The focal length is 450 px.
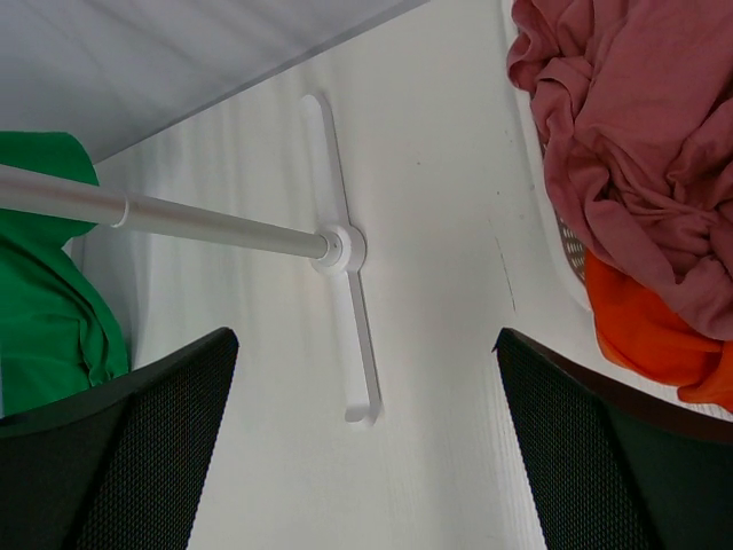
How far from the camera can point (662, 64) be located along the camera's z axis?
0.843 feet

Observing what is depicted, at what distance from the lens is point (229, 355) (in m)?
0.14

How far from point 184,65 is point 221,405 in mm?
545

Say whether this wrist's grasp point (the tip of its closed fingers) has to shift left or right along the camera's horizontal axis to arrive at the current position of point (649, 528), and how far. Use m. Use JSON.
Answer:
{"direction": "right", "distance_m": 0.045}

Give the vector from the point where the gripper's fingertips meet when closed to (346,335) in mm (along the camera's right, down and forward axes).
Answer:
(-25, 43, 325)

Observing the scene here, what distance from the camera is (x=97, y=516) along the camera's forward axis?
7.6cm

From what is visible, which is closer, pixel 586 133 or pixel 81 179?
pixel 586 133

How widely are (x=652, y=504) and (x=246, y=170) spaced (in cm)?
57.6

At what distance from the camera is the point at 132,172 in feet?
2.28

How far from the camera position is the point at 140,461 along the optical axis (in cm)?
8.8

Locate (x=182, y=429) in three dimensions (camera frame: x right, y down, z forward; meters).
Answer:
(-0.046, 0.036, 0.108)

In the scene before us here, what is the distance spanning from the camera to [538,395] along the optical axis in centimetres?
11.2

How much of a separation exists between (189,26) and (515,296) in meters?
0.45

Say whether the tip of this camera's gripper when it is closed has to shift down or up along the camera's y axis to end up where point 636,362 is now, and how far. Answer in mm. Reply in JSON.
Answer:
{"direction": "down", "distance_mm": 34}

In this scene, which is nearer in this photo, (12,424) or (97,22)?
(12,424)

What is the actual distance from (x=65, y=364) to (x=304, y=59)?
19.86 inches

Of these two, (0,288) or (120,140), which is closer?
(0,288)

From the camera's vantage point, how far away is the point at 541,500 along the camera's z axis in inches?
4.38

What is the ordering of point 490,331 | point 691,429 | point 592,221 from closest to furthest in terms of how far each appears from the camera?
1. point 691,429
2. point 592,221
3. point 490,331

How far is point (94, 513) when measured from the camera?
7.4 cm

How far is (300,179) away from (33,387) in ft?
1.56

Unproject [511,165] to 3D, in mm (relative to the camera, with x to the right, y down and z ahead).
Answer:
(131, -106, 420)

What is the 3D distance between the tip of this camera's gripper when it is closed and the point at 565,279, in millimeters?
208

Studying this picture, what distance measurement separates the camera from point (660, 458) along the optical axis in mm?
65

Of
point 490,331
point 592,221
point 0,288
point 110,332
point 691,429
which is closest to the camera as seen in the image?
point 691,429

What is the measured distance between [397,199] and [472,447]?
0.26 meters

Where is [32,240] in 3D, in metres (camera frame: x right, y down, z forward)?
(-0.396, -0.045, 0.517)
